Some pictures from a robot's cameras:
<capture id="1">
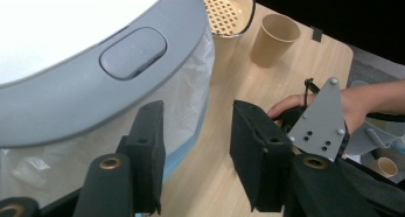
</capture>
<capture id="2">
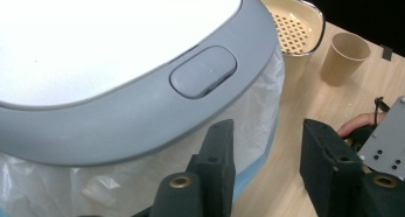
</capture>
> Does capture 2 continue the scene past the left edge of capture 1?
yes
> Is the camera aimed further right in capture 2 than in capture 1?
no
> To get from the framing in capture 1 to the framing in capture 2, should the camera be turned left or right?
left
